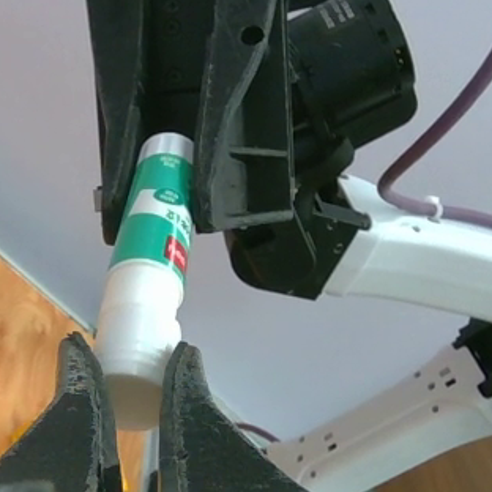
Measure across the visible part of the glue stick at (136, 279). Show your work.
Actual size ≈ 1.8 cm
Opposite edges: (106, 276), (183, 285)
Size in the image = √((183 - 106)² + (285 - 276)²) = 78 px
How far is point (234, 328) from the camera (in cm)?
88.2
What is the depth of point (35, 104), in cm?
74.2
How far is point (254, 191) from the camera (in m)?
0.244
